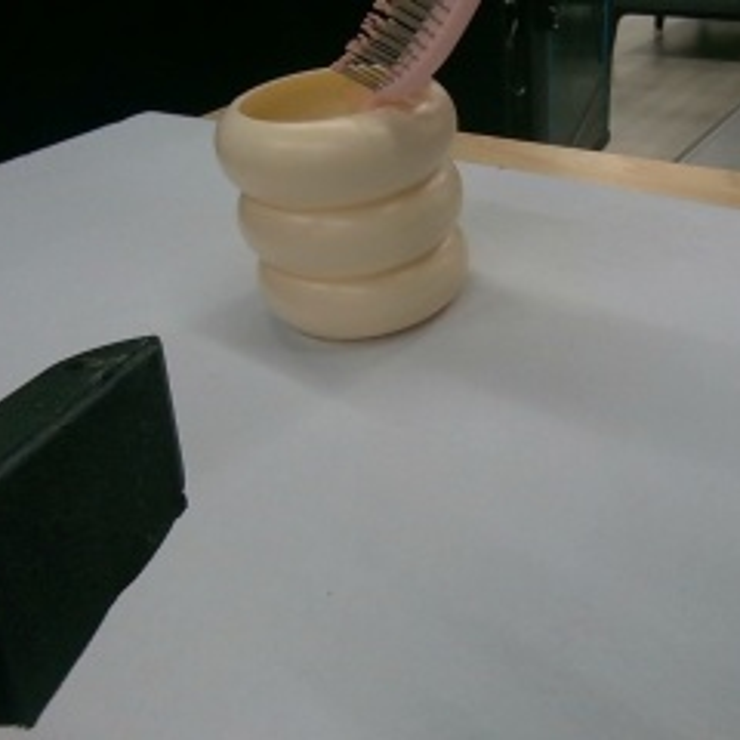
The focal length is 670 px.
Prompt: In this image, is the cream ribbed cup narrower than 13 cm? True or false?
Response: true

Prompt: Need depth of the pink hairbrush from the camera. (Unit: cm)
Response: 24.3 cm

